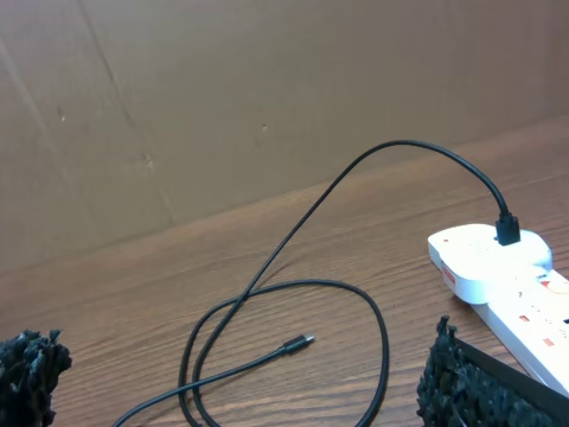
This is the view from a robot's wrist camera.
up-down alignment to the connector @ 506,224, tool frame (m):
down 0.05
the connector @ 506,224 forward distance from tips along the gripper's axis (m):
0.18
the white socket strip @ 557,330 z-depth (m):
0.25
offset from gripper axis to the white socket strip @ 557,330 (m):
right 0.20, down 0.10
